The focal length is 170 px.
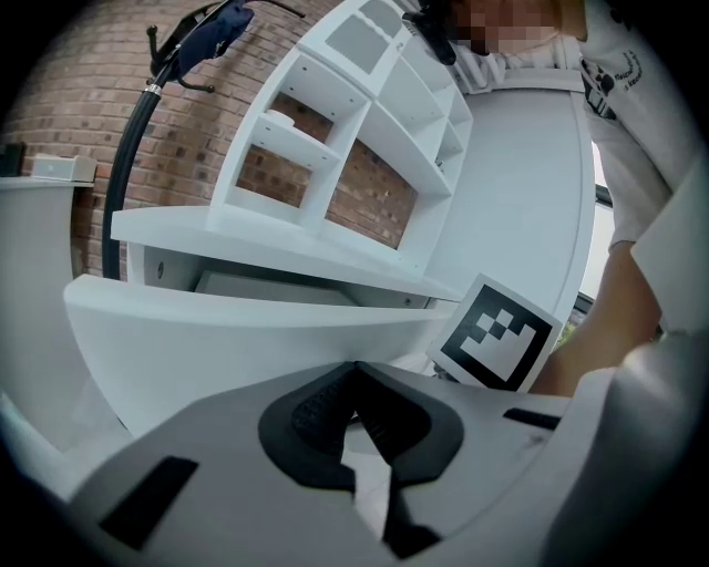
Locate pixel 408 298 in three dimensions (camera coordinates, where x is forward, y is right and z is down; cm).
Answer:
(34.5, 11.6, 4.0)

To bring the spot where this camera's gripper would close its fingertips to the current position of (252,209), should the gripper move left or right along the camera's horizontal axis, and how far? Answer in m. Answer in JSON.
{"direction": "left", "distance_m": 0.383}

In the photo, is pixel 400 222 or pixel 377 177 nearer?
pixel 377 177

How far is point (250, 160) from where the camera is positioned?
20.73 inches

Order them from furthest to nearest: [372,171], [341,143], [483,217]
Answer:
1. [483,217]
2. [372,171]
3. [341,143]

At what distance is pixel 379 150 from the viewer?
0.72 meters

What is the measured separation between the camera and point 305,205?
60.2 cm

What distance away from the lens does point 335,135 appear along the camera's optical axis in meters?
0.53

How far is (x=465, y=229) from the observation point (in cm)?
108.6

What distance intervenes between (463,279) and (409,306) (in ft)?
3.30

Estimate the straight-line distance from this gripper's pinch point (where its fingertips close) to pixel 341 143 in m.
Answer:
0.63

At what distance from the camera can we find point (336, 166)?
0.46 metres

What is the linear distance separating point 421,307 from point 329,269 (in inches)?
9.96

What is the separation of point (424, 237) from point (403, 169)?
42.6 cm

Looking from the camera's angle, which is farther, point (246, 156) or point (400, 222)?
point (400, 222)

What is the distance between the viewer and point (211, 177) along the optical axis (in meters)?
0.47

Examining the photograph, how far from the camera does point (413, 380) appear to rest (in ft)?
0.25

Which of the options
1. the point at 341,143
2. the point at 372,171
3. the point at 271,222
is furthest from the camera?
the point at 372,171

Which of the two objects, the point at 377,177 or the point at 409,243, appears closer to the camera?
the point at 377,177

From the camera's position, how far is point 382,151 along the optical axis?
0.72 metres

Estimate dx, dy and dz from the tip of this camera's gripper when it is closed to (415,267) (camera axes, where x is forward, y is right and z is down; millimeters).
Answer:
(916, 388, -132)

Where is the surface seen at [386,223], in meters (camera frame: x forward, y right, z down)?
(1.081, 0.218, -0.381)

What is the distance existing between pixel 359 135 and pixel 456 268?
3.491ft

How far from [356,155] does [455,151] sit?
0.68 m

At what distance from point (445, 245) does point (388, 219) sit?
507 mm

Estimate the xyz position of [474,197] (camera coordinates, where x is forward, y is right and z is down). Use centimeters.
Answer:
(103.8, 92.1, -62.6)
